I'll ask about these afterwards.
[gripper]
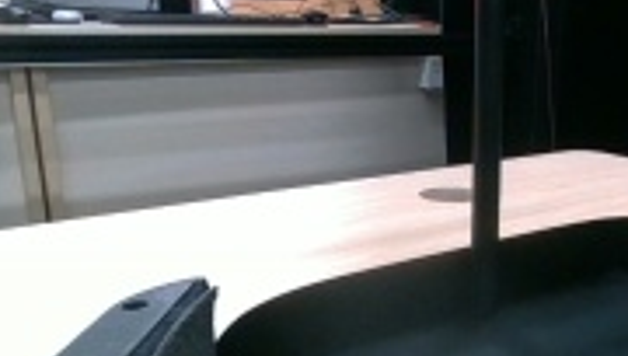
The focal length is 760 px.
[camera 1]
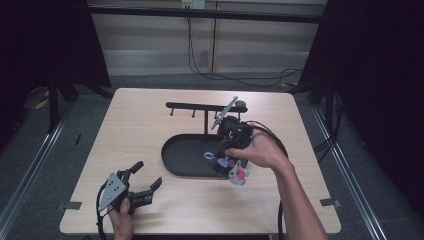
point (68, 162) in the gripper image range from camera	143 centimeters
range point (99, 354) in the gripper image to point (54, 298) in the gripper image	34 centimeters
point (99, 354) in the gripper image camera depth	8 centimeters
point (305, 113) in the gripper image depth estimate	160 centimeters
